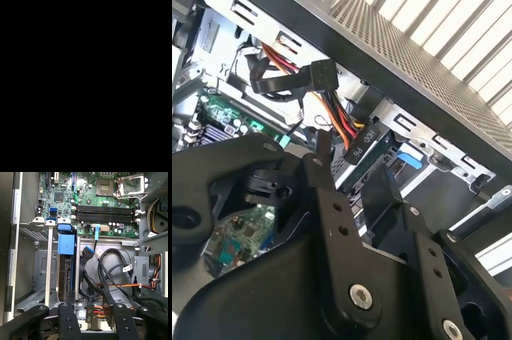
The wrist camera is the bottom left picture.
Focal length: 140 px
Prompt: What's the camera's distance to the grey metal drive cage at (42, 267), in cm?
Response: 33.0 centimetres.

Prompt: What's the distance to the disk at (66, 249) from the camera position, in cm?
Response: 18.3 centimetres.

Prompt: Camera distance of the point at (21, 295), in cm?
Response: 22.7 centimetres.

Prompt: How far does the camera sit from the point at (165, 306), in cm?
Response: 21.8 centimetres.

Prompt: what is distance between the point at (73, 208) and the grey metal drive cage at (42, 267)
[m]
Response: 0.154 metres.

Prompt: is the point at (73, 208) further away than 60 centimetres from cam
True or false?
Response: False.

